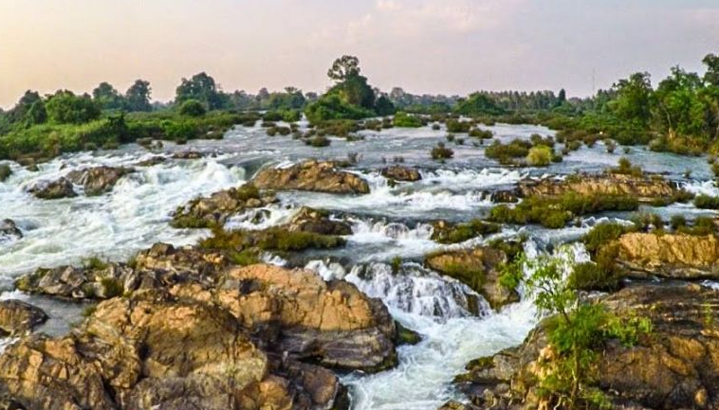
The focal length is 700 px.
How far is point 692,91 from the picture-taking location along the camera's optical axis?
228ft

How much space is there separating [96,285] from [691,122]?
177 feet

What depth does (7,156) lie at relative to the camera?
6181 centimetres

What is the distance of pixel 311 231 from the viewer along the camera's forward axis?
103 ft

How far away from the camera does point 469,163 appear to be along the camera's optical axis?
50640 millimetres

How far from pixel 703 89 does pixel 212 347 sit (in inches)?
2448

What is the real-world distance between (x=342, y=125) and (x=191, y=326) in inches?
2425

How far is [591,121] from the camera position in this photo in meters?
83.7

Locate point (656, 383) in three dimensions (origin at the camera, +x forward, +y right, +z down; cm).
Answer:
(1717, 674, 415)

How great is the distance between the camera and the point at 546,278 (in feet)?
50.8

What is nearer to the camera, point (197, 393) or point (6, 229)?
point (197, 393)

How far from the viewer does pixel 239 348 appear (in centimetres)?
1773

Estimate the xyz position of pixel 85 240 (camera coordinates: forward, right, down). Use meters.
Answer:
(33.29, -13.75, 1.74)

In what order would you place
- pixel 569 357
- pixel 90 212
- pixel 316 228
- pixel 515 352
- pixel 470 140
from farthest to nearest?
pixel 470 140 → pixel 90 212 → pixel 316 228 → pixel 515 352 → pixel 569 357

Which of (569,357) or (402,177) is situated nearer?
(569,357)

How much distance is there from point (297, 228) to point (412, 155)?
2465cm

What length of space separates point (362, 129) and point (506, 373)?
60467mm

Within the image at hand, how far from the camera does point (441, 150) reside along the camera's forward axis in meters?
54.0

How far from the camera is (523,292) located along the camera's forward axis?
84.3 feet

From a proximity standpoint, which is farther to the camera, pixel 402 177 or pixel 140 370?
pixel 402 177

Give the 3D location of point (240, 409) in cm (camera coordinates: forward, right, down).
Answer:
(1653, -291, 501)

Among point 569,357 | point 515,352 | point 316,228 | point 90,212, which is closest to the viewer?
point 569,357

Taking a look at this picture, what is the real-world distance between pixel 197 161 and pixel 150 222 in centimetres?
1501
